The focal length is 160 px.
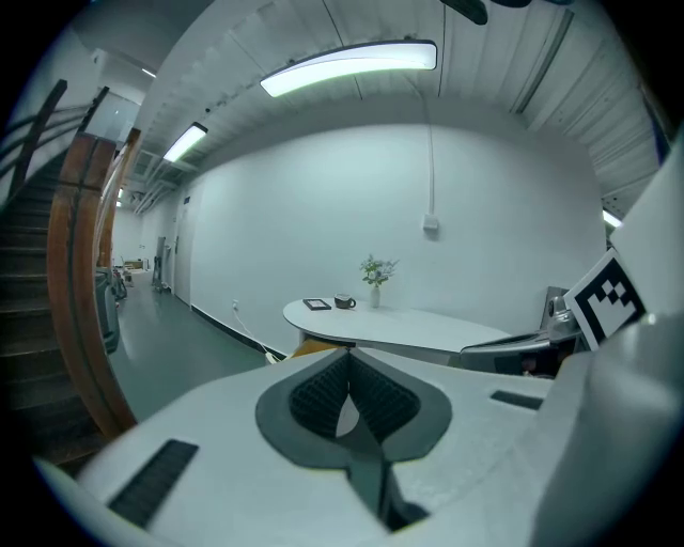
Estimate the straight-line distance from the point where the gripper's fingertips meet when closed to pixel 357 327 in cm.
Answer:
55.7

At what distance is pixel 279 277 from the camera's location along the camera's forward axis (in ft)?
4.339

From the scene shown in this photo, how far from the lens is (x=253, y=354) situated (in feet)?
4.513

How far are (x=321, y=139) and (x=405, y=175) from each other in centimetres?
83.8

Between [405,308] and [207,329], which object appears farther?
[207,329]

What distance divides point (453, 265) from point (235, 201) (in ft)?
7.003

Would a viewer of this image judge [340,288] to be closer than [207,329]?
Yes

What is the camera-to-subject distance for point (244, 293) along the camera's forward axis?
1470 mm

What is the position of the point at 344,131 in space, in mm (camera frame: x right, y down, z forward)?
(4, -1200, 1138)

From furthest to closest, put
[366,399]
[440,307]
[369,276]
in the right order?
[440,307], [369,276], [366,399]

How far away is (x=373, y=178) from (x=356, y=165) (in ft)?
0.627

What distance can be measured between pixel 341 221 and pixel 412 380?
45.77 inches

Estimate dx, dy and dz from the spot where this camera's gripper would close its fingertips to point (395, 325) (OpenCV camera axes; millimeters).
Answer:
(227, 194, 583)

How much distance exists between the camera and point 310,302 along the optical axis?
0.870 meters

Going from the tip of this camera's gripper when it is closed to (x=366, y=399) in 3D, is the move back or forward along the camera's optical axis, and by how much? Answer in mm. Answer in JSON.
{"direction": "back", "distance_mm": 26}

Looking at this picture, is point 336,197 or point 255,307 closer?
point 336,197

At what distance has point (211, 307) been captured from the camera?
169.3cm

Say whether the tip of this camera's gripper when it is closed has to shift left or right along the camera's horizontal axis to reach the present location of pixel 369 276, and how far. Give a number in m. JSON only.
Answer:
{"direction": "right", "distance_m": 0.124}

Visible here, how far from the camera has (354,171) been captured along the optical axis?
1.115 m

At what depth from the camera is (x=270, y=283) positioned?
135.3 centimetres

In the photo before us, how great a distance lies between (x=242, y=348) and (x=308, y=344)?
1.224m

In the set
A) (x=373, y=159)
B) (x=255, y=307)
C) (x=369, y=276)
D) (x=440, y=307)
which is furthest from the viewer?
(x=255, y=307)

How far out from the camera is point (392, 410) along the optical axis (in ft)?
0.208

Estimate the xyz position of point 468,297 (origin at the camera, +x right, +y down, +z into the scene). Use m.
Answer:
(0.808, 0.174, 0.891)

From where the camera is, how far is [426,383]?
0.060 metres

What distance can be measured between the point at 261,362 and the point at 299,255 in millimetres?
1057

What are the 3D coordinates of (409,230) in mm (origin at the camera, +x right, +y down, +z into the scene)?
(434, -269, 1008)
